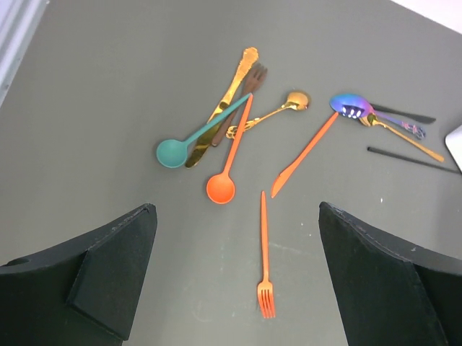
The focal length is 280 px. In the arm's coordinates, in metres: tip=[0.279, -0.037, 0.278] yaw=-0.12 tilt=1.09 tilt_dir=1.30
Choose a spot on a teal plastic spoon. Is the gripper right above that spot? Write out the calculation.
Teal plastic spoon: at (172, 151)
Spot straight below the gripper: (189, 222)
Error right in the picture ~ -0.028 m
Error up in the picture ~ 0.099 m
Picture right, in the arm's axes = (cos(yaw), sin(yaw)) = (cos(-0.12), sin(-0.12)) = (0.993, -0.120)
Picture up, in the arm's axes = (-sin(yaw), cos(yaw)) = (0.120, 0.993)
Move = error right * picture right + error up * picture up = -0.028 * (0.993, -0.120) + 0.099 * (0.120, 0.993) = (-0.016, 0.102) m
New position = tip + move = (0.279, -0.037) + (-0.016, 0.102) = (0.263, 0.065) m
Length of the move = sqrt((-0.016)**2 + 0.102**2) = 0.103 m
Lined up (within 0.02 m)? 0.103 >= 0.02, so no
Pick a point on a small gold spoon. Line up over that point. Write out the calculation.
Small gold spoon: at (297, 101)
Spot straight below the gripper: (189, 222)
Error right in the picture ~ 0.168 m
Error up in the picture ~ 0.195 m
Picture right, in the arm's axes = (cos(yaw), sin(yaw)) = (cos(-0.12), sin(-0.12)) = (0.993, -0.120)
Picture up, in the arm's axes = (-sin(yaw), cos(yaw)) = (0.120, 0.993)
Move = error right * picture right + error up * picture up = 0.168 * (0.993, -0.120) + 0.195 * (0.120, 0.993) = (0.190, 0.173) m
New position = tip + move = (0.279, -0.037) + (0.190, 0.173) = (0.469, 0.136) m
Length of the move = sqrt(0.190**2 + 0.173**2) = 0.257 m
Lined up to begin with (within 0.02 m)? 0.257 >= 0.02, so no
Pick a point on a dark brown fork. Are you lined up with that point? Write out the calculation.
Dark brown fork: at (255, 77)
Spot straight below the gripper: (189, 222)
Error right in the picture ~ 0.098 m
Error up in the picture ~ 0.230 m
Picture right, in the arm's axes = (cos(yaw), sin(yaw)) = (cos(-0.12), sin(-0.12)) = (0.993, -0.120)
Picture up, in the arm's axes = (-sin(yaw), cos(yaw)) = (0.120, 0.993)
Move = error right * picture right + error up * picture up = 0.098 * (0.993, -0.120) + 0.230 * (0.120, 0.993) = (0.125, 0.217) m
New position = tip + move = (0.279, -0.037) + (0.125, 0.217) = (0.404, 0.180) m
Length of the move = sqrt(0.125**2 + 0.217**2) = 0.250 m
Lined up (within 0.02 m)? 0.250 >= 0.02, so no
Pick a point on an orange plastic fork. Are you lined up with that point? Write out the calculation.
Orange plastic fork: at (265, 286)
Spot straight below the gripper: (189, 222)
Error right in the picture ~ 0.112 m
Error up in the picture ~ -0.091 m
Picture right, in the arm's axes = (cos(yaw), sin(yaw)) = (cos(-0.12), sin(-0.12)) = (0.993, -0.120)
Picture up, in the arm's axes = (-sin(yaw), cos(yaw)) = (0.120, 0.993)
Move = error right * picture right + error up * picture up = 0.112 * (0.993, -0.120) + (-0.091) * (0.120, 0.993) = (0.100, -0.104) m
New position = tip + move = (0.279, -0.037) + (0.100, -0.104) = (0.379, -0.141) m
Length of the move = sqrt(0.100**2 + (-0.104)**2) = 0.144 m
Lined up (within 0.02 m)? 0.144 >= 0.02, so no
